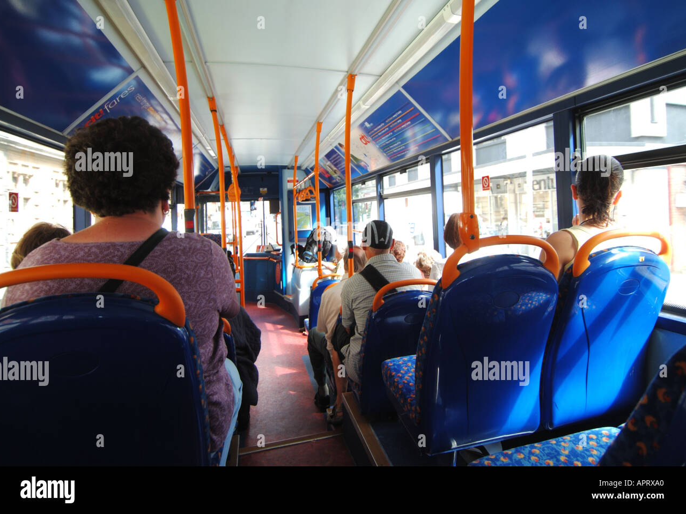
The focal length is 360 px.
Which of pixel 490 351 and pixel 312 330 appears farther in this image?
pixel 312 330

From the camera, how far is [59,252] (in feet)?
3.11

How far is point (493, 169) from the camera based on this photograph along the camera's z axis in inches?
139

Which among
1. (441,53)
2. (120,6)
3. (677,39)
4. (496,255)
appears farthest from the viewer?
(441,53)

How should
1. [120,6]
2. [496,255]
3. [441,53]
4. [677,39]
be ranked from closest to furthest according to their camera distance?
1. [496,255]
2. [677,39]
3. [120,6]
4. [441,53]

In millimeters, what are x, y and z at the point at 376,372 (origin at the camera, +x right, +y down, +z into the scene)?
(179, 624, 1924)

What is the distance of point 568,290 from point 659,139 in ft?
5.06

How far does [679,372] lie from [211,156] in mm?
7165

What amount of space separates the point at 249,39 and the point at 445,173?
8.47 feet

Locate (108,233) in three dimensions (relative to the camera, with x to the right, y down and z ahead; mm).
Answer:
(-677, -68, 1030)

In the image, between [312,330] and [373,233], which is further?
[312,330]

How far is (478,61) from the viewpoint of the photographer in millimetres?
2588

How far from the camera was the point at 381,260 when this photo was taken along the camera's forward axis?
2.26 m

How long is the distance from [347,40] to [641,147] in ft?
6.95

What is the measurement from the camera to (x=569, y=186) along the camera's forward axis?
263 cm

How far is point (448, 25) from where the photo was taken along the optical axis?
2.44m

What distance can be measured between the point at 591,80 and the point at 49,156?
411cm

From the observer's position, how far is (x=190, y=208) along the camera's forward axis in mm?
1882

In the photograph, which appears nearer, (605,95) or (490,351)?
(490,351)

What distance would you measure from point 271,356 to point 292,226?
150 inches

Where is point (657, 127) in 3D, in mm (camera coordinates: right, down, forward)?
(1860, -764, 2116)

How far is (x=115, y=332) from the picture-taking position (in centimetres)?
73

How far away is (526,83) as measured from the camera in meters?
2.56
